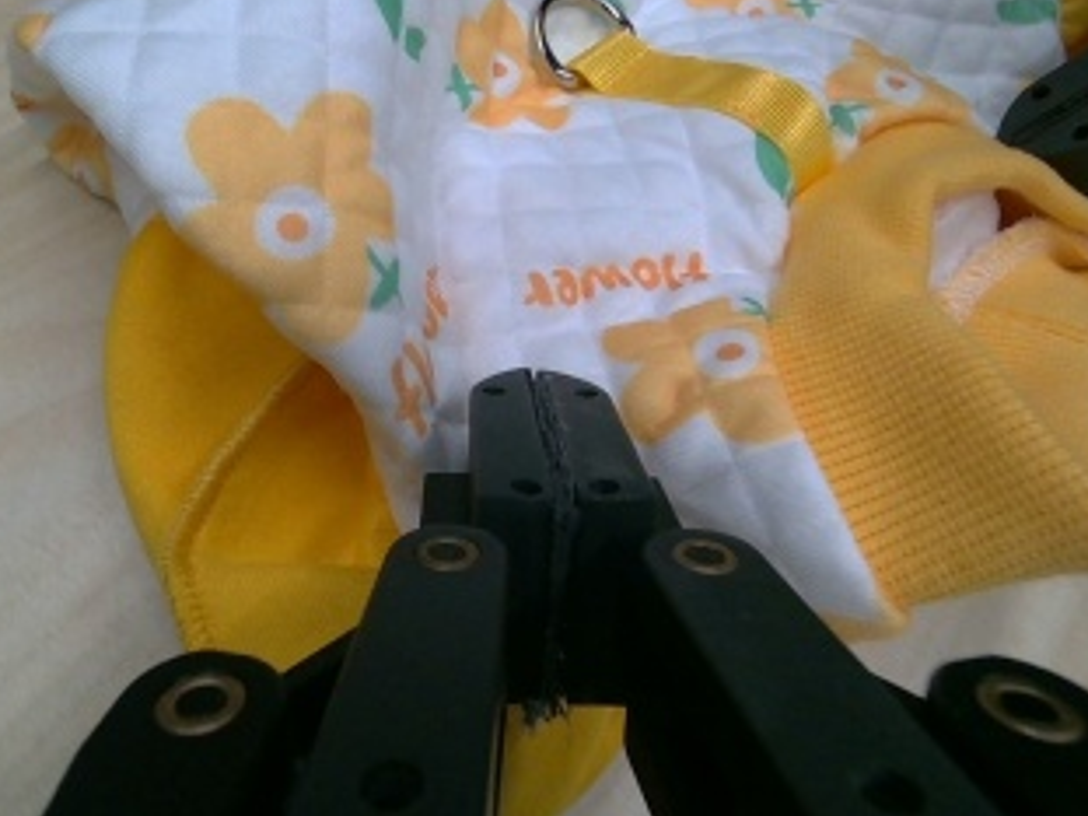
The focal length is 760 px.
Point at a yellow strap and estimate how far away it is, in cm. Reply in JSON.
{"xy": [620, 68], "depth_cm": 14.2}
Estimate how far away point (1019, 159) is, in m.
0.120
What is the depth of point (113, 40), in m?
0.086
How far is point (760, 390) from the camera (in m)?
0.093
